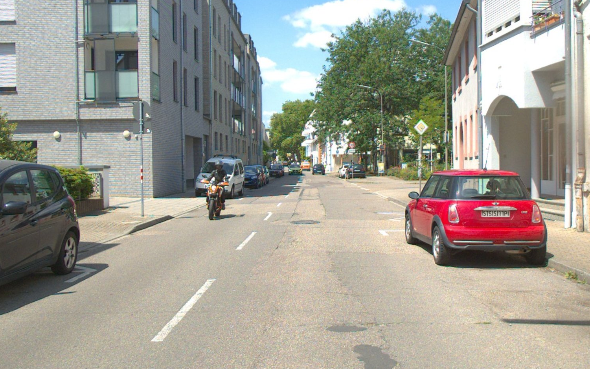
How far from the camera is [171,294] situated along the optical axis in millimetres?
7926

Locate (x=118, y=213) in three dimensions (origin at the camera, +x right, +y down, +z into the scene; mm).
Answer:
(-5685, 873, 20518)

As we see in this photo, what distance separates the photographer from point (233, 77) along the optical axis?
2499 inches

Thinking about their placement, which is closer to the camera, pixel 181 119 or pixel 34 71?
pixel 34 71

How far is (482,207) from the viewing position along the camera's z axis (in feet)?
31.2

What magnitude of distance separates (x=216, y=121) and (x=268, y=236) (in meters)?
33.5

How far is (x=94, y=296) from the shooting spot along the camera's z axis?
7.97m

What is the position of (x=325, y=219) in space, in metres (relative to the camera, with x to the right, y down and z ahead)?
(0.85, 0.93, 17.64)

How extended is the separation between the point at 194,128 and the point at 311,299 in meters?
31.4

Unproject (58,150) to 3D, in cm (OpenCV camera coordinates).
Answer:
(-1019, -141, 2756)

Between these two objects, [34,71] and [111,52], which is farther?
[111,52]

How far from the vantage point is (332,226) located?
15.7 m

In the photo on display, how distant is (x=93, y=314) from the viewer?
6.98 m

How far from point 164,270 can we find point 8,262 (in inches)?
104

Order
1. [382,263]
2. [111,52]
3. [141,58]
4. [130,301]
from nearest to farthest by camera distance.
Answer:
1. [130,301]
2. [382,263]
3. [141,58]
4. [111,52]

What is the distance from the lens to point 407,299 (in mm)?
7336

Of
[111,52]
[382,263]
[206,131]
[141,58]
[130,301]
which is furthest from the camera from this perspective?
[206,131]

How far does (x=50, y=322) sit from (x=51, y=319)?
0.45 ft

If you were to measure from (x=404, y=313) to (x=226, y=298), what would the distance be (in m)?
2.18

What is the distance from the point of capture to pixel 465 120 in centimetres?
2769

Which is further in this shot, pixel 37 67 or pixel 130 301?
pixel 37 67

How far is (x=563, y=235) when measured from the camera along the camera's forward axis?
12.0 meters

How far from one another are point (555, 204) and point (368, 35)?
54611 mm
